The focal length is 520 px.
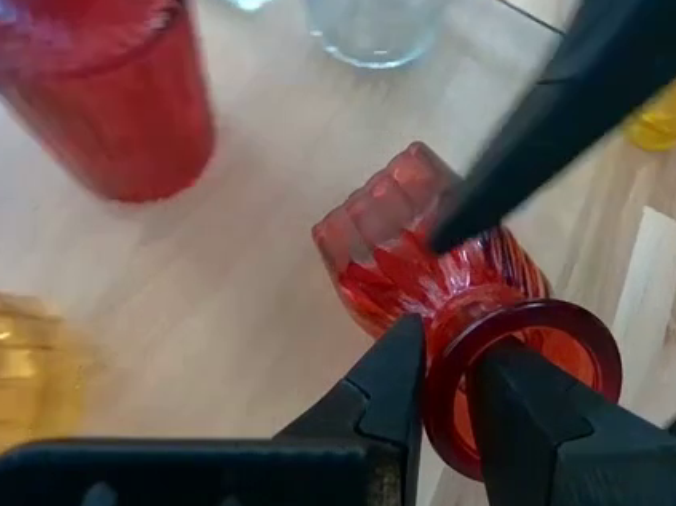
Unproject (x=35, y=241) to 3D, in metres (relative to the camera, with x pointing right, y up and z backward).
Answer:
(-0.109, 0.004, -0.202)

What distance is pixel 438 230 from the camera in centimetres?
8.9

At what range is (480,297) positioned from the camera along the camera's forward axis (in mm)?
101

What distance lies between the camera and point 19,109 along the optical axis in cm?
14.7

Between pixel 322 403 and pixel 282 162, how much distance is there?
164mm

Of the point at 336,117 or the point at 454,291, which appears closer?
the point at 454,291

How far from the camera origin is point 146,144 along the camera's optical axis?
170 mm

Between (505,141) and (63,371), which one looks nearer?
(505,141)

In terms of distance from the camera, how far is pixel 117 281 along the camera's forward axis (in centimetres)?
20.2

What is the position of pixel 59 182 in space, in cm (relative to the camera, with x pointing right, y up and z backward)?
(-10.4, 2.7, -20.8)

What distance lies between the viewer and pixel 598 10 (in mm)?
83

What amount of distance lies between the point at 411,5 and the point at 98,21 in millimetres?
123

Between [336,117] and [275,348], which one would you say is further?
[336,117]

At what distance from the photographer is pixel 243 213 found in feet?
0.701

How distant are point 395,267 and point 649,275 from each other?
1.174 feet

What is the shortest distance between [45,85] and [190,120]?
0.050 meters

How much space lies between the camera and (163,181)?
0.197 meters

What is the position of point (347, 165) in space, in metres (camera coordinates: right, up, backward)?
(0.005, 0.038, -0.224)

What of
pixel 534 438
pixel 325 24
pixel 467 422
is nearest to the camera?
pixel 534 438

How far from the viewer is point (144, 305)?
201mm

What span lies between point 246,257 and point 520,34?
176mm

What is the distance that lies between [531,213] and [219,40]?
26.5 cm

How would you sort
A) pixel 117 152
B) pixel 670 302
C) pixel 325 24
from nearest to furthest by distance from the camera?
pixel 117 152
pixel 325 24
pixel 670 302
